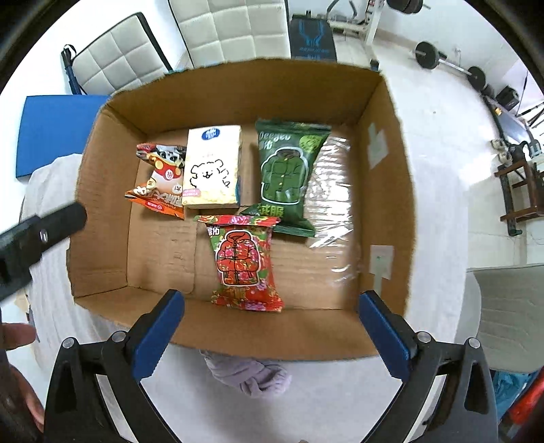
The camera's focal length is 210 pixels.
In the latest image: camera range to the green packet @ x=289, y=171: 7.9 inches
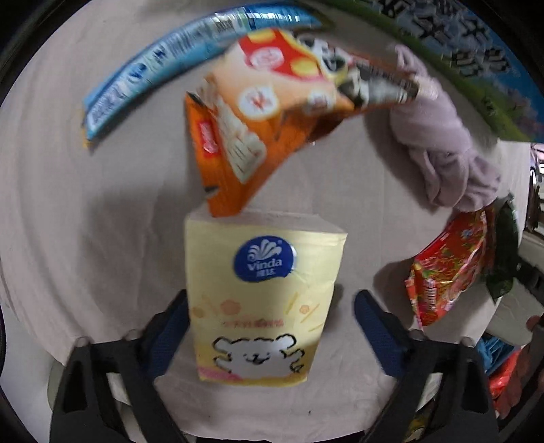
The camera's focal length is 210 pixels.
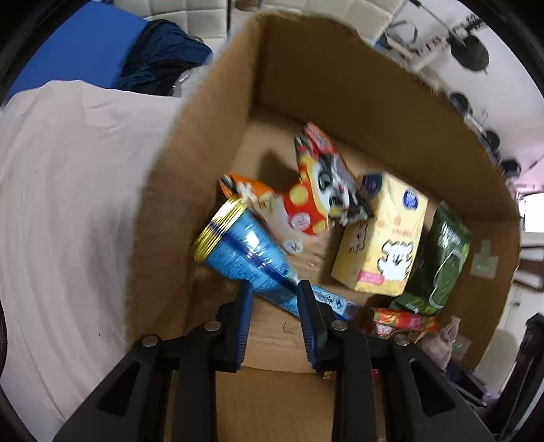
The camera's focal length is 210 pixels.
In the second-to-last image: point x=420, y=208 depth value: 5.7 inches
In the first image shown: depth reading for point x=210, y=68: 6.3 inches
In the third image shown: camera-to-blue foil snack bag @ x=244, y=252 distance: 4.6 inches
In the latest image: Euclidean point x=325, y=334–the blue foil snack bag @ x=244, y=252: 2.5 inches
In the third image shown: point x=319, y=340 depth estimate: 2.7 inches
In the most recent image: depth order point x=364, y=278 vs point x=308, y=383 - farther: point x=308, y=383
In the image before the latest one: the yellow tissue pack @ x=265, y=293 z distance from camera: 3.2 inches
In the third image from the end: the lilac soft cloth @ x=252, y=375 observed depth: 8.4 inches
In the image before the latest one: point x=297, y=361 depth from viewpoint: 3.7 inches
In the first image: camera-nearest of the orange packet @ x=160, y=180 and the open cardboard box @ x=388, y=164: the open cardboard box
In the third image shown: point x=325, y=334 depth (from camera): 2.8 inches
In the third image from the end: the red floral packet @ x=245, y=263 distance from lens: 8.1 inches
